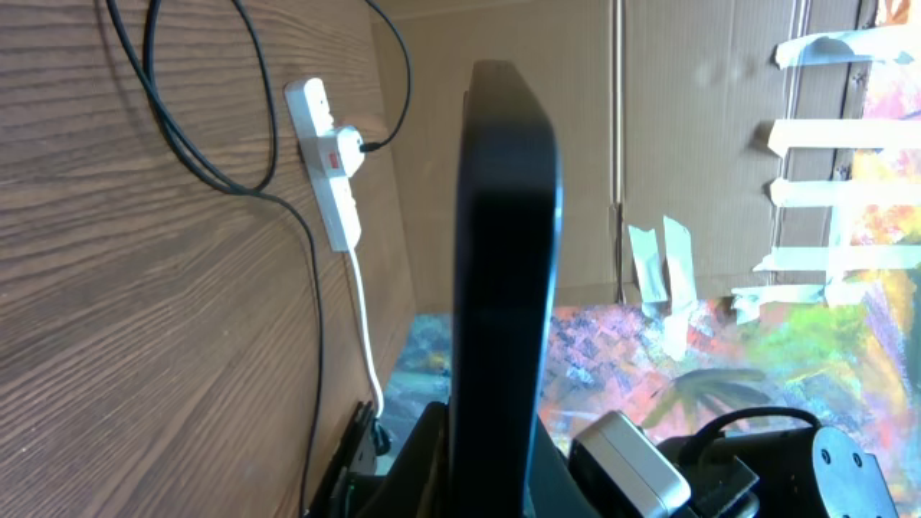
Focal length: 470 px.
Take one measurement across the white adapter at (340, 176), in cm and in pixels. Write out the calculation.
Real size ≈ 19.7 cm
Edge pixels: (310, 80), (359, 233)
Apparent size = √((359 − 310)² + (233 − 80)²) = 161 px
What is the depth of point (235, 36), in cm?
41.3
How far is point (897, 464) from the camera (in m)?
1.07
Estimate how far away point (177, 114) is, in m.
0.33
